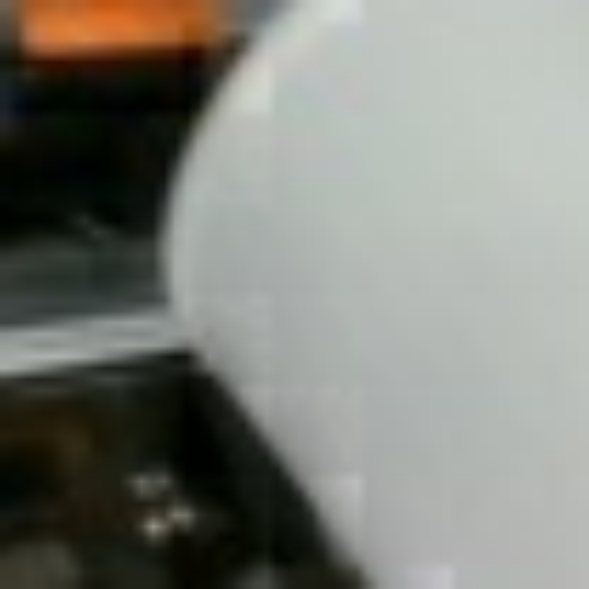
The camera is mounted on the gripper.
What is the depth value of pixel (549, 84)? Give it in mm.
Roughly 292 mm.
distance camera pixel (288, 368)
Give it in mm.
Roughly 319 mm.
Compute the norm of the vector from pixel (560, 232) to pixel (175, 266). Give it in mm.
Roughly 96 mm.
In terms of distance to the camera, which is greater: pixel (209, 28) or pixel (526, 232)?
Pixel (209, 28).
